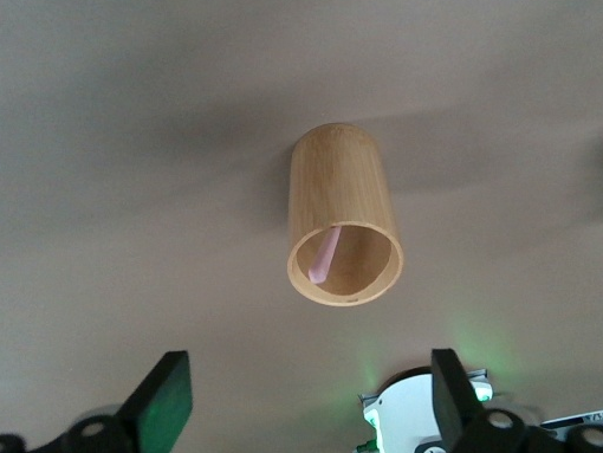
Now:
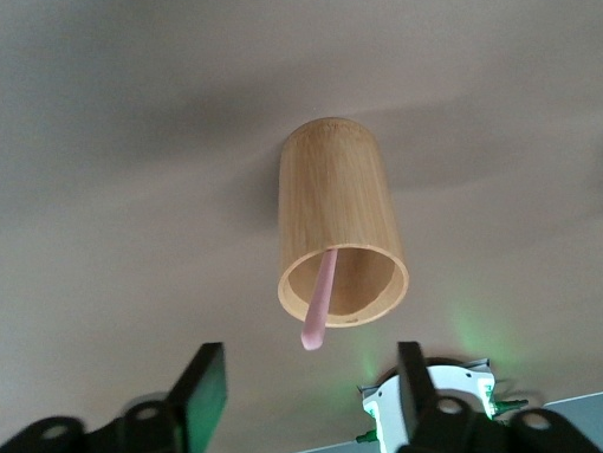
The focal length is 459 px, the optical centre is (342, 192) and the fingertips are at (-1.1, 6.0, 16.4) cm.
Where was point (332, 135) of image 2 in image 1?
[338, 136]
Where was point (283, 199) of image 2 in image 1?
[293, 191]
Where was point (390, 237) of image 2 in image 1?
[387, 219]
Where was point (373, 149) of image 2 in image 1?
[373, 150]
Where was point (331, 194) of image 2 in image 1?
[336, 182]
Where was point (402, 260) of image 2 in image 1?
[397, 240]
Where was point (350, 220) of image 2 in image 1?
[352, 203]
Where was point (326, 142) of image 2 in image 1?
[333, 141]
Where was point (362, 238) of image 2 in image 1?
[362, 217]
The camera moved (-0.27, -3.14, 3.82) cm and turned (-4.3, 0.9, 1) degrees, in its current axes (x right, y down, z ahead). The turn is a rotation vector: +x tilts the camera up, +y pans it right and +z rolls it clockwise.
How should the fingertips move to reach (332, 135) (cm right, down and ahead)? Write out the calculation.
Match in image 1: (338, 136)
Lens distortion: small
Without the rotation = (338, 136) rotated by (4.3, -0.9, -1) degrees = (329, 101)
Disparity in y = 101 - 135 = -34 px
Pixels from centre = 101 - 192 = -91 px
Depth = (focal length × move down - pixels from centre × move ahead) / disparity = (459 × (-3.14) - (-91) × 3.82) / (-34) = (-1441.26 - (-347.62)) / (-34) = -1093.64 / (-34) = 32.2 cm
Right of the camera = (x - centre x) × depth / focal length = (332 - 342) × 32.2 / 459 = -0.7 cm
Down from the camera = (y - centre y) × depth / focal length = (135 - 192) × 32.2 / 459 = -4.0 cm
From the fingertips = (right, down, depth) - fingertips = (-0.7, -4.0, 32.2) - (-1.1, 6.0, 16.4) = (0.4, -10.0, 15.8) cm
Would closing now pinch that exact spot? no
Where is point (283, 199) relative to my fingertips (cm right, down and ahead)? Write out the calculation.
Match in image 1: (293, 191)
Lens distortion: small
Without the rotation = (293, 191) rotated by (4.3, -0.9, -1) degrees = (285, 157)
Disparity in y = 157 - 199 = -42 px
Pixels from centre = 157 - 192 = -35 px
Depth = (focal length × move down - pixels from centre × move ahead) / disparity = (459 × (-3.14) - (-35) × 3.82) / (-42) = (-1441.26 - (-133.7)) / (-42) = -1307.56 / (-42) = 31.1 cm
Right of the camera = (x - centre x) × depth / focal length = (283 - 342) × 31.1 / 459 = -4.0 cm
Down from the camera = (y - centre y) × depth / focal length = (199 - 192) × 31.1 / 459 = 0.5 cm
From the fingertips = (right, down, depth) - fingertips = (-4.0, 0.5, 31.1) - (-1.1, 6.0, 16.4) = (-2.9, -5.5, 14.7) cm
Would closing now pinch that exact spot? no
